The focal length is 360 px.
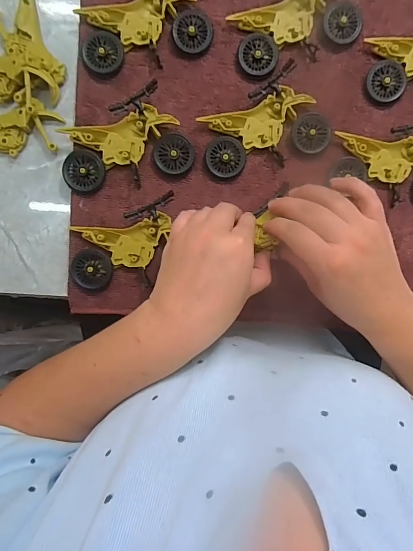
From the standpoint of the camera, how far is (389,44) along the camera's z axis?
337 millimetres

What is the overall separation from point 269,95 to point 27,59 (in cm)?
21.8

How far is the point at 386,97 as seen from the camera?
34.2 cm

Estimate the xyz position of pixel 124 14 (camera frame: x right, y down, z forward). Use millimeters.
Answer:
(-74, -237, 342)

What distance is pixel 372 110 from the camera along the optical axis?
13.57 inches

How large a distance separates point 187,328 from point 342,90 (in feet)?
0.904

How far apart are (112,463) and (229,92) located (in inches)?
12.93

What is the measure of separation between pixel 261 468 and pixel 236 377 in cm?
7.0

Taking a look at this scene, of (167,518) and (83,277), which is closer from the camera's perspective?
(167,518)

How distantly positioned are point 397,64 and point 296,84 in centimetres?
9.6

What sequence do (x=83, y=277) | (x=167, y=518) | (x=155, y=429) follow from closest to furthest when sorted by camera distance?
(x=167, y=518) → (x=155, y=429) → (x=83, y=277)

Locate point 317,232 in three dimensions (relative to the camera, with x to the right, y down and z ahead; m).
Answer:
(0.085, -0.031, 0.267)

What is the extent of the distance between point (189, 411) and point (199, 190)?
0.204m

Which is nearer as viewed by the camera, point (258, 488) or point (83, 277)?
point (258, 488)

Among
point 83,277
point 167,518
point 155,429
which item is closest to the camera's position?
point 167,518

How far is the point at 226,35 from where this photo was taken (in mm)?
347

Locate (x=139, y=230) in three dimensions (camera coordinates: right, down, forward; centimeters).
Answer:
(-6.2, -4.0, 33.6)

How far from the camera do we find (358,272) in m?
0.259

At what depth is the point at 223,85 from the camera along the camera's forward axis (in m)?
0.348

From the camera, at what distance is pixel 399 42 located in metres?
0.338

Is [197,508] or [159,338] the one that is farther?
[159,338]

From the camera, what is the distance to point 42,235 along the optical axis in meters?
0.349

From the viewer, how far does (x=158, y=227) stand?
0.334 meters
